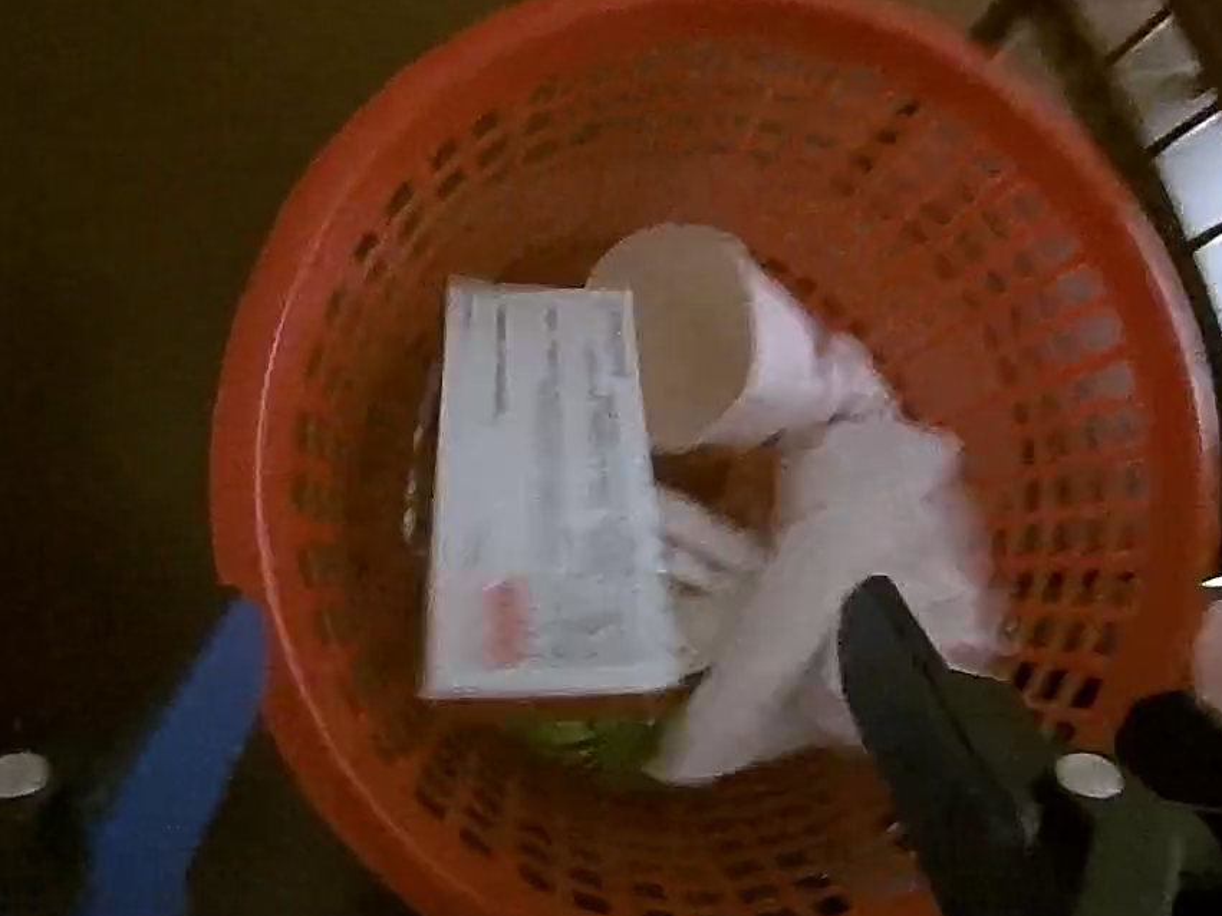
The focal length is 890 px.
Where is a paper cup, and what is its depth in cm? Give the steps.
Location: (731, 355)
Edge pixels: (672, 224), (757, 444)
Size in pixels = √((757 - 672)² + (444 - 224)²) = 236 px
Real size ≈ 6.5 cm
Depth = focal length × real size / size in pixels = 890 × 6.5 / 236 = 24.5 cm
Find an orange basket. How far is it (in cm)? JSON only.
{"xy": [913, 193], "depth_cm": 21.1}
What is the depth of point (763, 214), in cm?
23.7
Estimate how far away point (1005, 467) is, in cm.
21.3
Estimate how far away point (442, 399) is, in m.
0.202
